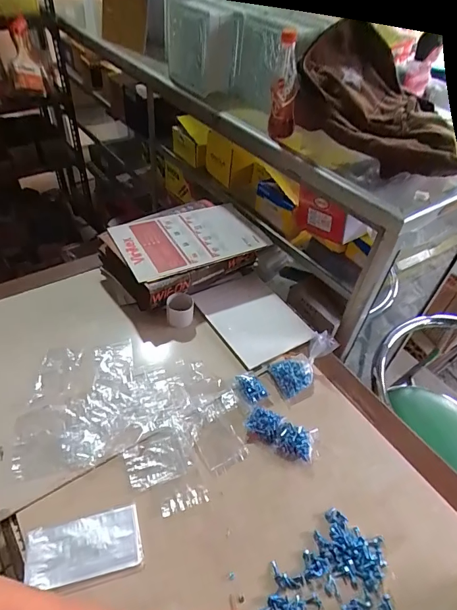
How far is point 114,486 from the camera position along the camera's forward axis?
644mm

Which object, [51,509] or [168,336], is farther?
[168,336]

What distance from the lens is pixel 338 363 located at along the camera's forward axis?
0.848 metres

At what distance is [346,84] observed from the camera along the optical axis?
806mm

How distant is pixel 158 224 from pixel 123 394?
432 mm

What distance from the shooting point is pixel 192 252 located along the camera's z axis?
0.927 m

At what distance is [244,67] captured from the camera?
1023 mm

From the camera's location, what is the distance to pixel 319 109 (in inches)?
36.12

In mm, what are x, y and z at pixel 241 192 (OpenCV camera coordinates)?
(45, -378, 1312)

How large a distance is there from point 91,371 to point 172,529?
338 millimetres

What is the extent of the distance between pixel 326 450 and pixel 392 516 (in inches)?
5.56

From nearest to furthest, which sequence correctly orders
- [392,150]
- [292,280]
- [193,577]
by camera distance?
[193,577] → [392,150] → [292,280]

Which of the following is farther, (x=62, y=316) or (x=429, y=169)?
(x=62, y=316)

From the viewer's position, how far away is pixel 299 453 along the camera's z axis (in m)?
0.693

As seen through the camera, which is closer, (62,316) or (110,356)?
(110,356)

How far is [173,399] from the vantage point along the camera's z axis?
2.476ft

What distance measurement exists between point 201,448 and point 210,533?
5.27 inches

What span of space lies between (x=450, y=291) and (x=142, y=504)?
1.615 m

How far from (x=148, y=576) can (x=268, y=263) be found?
0.869 meters

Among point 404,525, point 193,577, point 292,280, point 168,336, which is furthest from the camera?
point 292,280

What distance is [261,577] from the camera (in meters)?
0.569

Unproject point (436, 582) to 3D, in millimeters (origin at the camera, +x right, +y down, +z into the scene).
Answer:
(309, 412, 584)

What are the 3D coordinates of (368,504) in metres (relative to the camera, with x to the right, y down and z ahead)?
(0.232, 0.331, 0.648)
